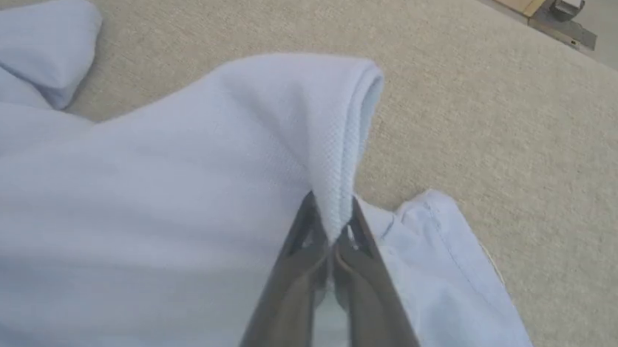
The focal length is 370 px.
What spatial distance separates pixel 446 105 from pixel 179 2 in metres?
0.189

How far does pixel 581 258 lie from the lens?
0.208 m

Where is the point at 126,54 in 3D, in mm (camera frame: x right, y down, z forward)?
(-113, -74, 224)

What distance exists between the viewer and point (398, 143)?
220 millimetres

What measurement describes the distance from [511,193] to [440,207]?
56mm

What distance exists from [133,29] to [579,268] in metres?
0.307

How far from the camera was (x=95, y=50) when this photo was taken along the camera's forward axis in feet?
0.732

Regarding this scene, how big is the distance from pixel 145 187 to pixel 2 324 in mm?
80

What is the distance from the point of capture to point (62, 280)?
136 mm

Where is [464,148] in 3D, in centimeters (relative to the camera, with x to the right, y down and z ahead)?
(9.7, -1.6, 22.4)

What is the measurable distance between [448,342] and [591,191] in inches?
5.90

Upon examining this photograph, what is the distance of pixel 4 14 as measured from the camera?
7.77 inches

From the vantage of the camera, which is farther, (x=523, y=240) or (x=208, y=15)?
(x=208, y=15)

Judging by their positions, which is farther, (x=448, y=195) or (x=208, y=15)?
(x=208, y=15)

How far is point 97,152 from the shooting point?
136mm

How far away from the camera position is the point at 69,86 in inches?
7.90

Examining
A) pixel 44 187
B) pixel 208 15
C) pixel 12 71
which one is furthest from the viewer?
pixel 208 15

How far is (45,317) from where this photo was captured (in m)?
0.138

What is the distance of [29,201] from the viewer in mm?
134

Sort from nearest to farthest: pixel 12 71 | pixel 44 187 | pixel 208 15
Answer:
1. pixel 44 187
2. pixel 12 71
3. pixel 208 15

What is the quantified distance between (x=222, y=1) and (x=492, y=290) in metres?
0.240

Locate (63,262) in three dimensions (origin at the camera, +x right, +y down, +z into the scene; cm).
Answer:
(-9.1, 3.3, 13.5)

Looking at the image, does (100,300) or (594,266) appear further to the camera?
(594,266)
